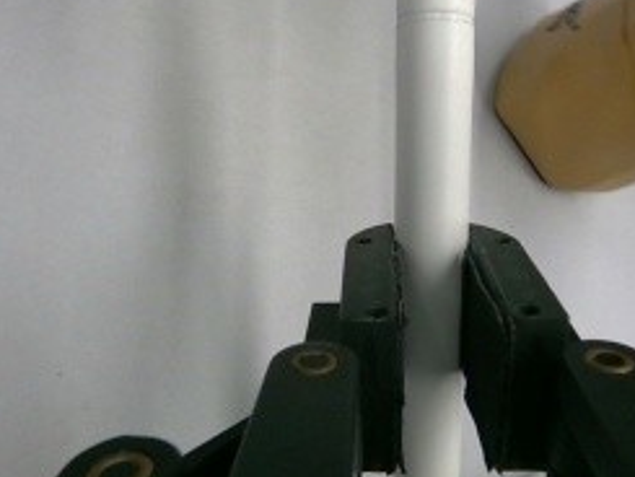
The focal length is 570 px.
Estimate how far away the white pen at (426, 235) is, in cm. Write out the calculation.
True size: about 1.2 cm
Endpoints: (397, 235), (467, 236)
Size in the image = sqrt((467 - 397)^2 + (236 - 235)^2) = 70 px
Distance from the camera = focal length * true size / size in the image = 570 * 1.2 / 70 = 9.8 cm
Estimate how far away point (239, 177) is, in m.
0.155
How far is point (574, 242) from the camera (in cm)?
24.1
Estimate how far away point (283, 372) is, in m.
0.067
